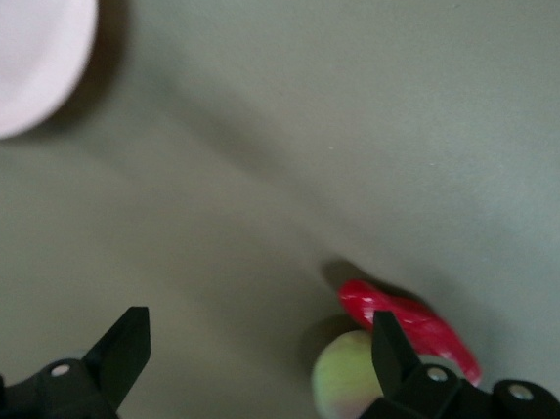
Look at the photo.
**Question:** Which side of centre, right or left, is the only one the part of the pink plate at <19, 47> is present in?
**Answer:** left

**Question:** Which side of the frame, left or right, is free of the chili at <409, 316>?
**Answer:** left

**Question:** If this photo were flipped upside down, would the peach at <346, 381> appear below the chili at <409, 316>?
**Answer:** no

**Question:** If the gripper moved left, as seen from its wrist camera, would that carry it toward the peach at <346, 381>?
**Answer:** no

